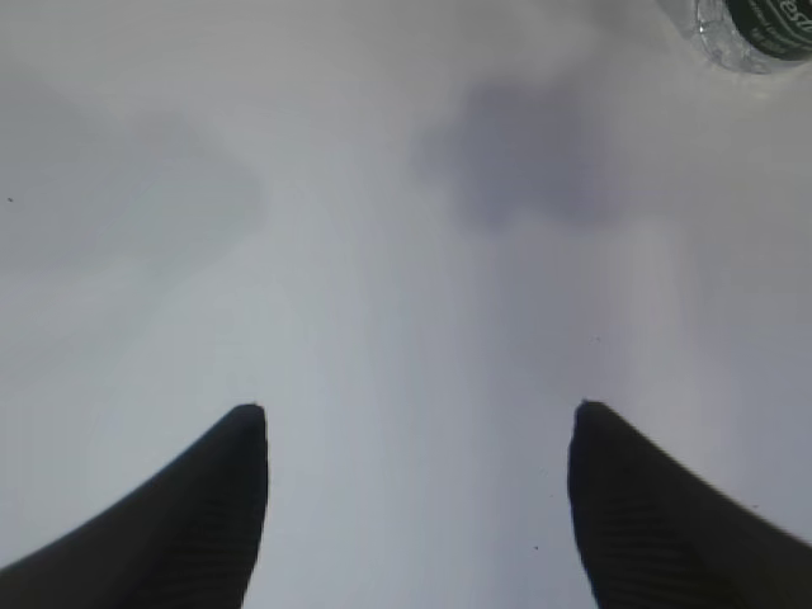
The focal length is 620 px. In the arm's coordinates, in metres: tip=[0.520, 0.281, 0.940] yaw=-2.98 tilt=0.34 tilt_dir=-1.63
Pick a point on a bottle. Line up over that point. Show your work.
Bottle: at (756, 37)
Spot straight below the gripper: (385, 341)
Error right in the image ≈ 0.149 m
Error up in the image ≈ 0.128 m
Image right, in the arm's axes = (cos(yaw), sin(yaw)) = (cos(-2.98), sin(-2.98)) = (-0.987, -0.161)
Image up, in the arm's axes = (-sin(yaw), cos(yaw)) = (0.161, -0.987)
Move = error right * image right + error up * image up = 0.149 * (-0.987, -0.161) + 0.128 * (0.161, -0.987) = (-0.126, -0.150) m
Target = tip + move = (0.520, 0.281) + (-0.126, -0.150) = (0.394, 0.131) m
Length of the move = sqrt((-0.126)^2 + (-0.150)^2) = 0.196 m
Lined up already (within 0.02 m)? 0.196 >= 0.02, so no
